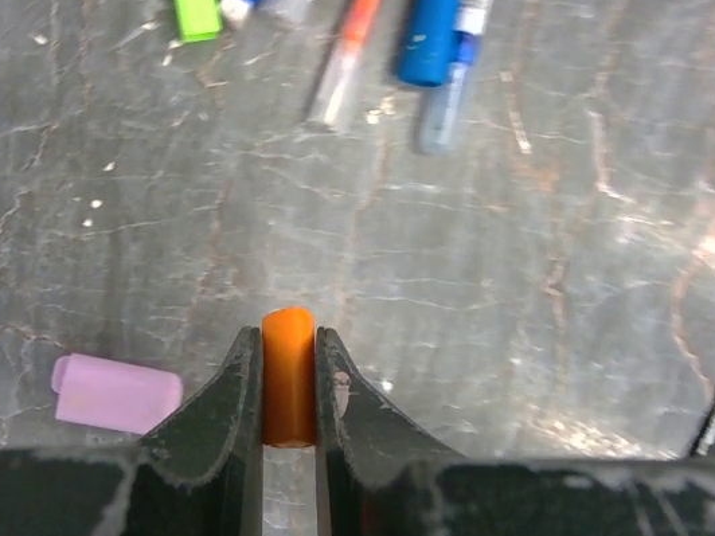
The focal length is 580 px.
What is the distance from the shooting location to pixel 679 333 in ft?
0.914

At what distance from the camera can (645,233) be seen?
263 millimetres

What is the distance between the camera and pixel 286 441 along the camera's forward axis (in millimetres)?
123

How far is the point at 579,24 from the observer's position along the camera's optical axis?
23.5 centimetres

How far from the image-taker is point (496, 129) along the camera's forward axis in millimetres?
232

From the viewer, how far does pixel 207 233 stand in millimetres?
206

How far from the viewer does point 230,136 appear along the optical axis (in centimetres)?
20.2

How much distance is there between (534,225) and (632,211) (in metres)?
0.047

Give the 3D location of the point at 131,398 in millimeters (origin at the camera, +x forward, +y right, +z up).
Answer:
(191, -77, -44)

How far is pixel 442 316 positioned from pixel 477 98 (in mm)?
86

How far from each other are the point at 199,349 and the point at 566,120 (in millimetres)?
170

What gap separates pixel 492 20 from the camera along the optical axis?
0.224 meters

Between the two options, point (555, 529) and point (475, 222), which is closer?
point (555, 529)

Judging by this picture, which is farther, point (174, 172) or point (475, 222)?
point (475, 222)

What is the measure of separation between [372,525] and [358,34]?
184mm

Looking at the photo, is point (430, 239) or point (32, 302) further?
point (430, 239)

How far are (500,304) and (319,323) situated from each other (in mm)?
77

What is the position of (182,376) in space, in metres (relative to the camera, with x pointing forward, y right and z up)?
(0.213, -0.066, -0.041)

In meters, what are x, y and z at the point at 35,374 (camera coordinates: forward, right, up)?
(0.196, -0.115, -0.038)

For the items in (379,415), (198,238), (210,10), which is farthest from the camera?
(198,238)

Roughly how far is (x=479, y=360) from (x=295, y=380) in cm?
13.9

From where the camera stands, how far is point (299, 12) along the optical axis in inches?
7.57

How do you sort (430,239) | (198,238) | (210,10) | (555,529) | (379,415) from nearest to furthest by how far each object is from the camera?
1. (555,529)
2. (379,415)
3. (210,10)
4. (198,238)
5. (430,239)
